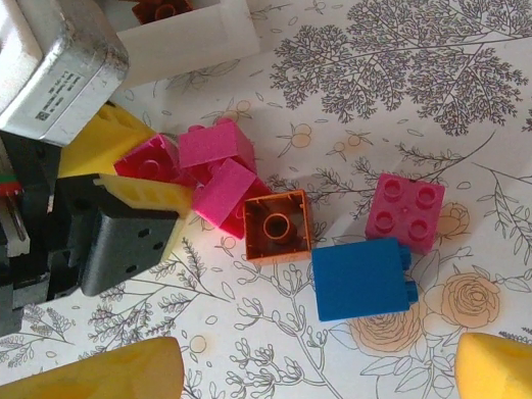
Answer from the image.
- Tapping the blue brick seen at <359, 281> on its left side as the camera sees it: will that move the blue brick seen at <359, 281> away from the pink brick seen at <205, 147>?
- yes
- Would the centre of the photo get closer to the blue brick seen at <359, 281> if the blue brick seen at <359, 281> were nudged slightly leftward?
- yes
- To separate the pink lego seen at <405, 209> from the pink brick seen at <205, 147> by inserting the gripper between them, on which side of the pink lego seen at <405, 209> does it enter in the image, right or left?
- left
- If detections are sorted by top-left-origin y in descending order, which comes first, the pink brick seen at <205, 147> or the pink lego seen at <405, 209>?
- the pink lego
